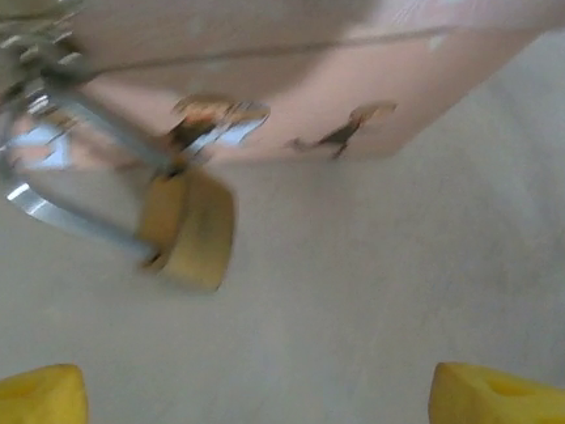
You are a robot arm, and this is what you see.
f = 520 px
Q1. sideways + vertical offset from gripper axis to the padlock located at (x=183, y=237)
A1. 17mm to the left, 11mm up

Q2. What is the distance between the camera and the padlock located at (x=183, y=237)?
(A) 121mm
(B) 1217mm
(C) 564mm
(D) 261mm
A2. A

